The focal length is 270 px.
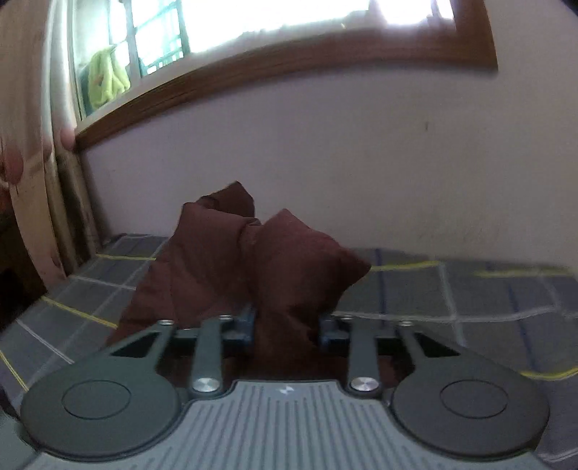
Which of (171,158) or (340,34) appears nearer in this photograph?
(340,34)

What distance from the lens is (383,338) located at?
8.4 cm

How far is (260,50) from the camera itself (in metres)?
0.43

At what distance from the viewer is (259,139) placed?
0.53 metres

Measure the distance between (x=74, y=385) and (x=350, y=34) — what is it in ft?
1.86

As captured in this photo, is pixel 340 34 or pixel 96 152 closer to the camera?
pixel 340 34

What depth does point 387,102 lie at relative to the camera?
42.3cm

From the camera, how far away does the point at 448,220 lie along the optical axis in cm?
48.5

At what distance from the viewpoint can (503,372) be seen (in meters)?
0.05

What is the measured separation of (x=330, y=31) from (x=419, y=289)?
1.586ft

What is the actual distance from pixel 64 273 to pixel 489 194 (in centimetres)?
118.6

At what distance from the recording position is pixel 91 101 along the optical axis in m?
0.85

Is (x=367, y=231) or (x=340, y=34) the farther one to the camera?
(x=367, y=231)

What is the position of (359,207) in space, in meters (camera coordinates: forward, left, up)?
(0.540, -0.154, 0.092)

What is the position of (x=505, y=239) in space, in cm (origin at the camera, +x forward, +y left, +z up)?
(45.4, -48.3, 2.9)

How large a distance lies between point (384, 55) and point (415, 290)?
0.41m

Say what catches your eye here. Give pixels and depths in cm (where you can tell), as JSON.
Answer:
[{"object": "wood-framed window", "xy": [325, 51]}, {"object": "curtain", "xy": [33, 181]}, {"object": "grey checked sheet", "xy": [470, 297], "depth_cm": 33.3}]

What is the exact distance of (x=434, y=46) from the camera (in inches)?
13.35
